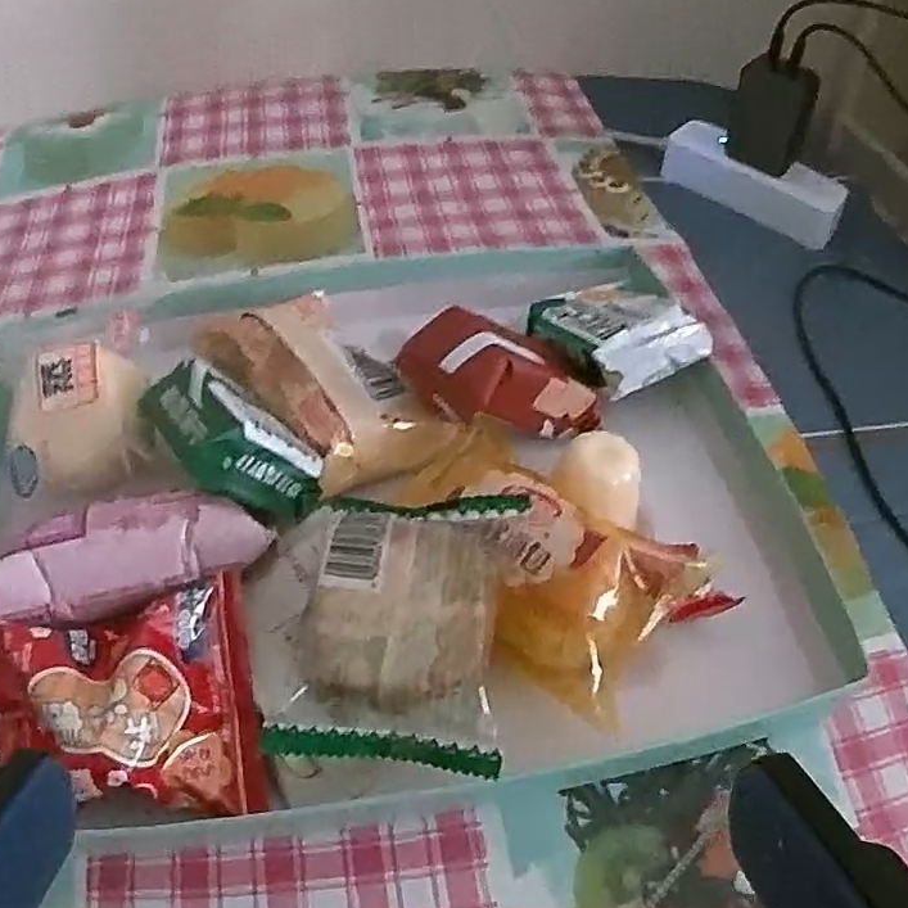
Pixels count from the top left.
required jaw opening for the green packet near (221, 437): 3 centimetres.
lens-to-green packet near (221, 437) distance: 23 centimetres.
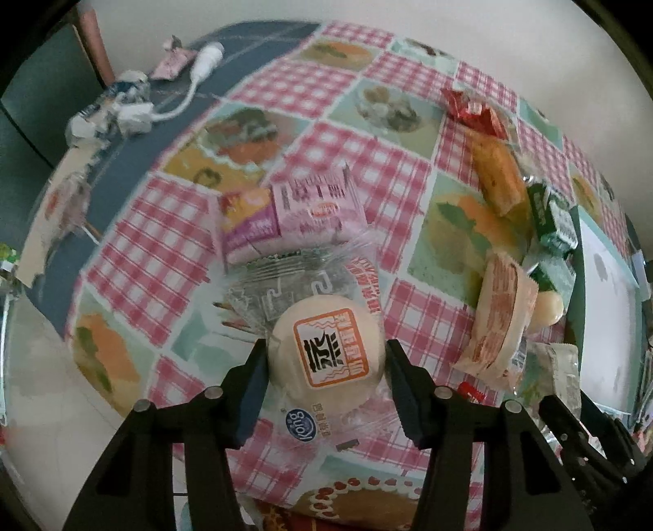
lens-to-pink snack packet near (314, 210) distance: 14 centimetres.
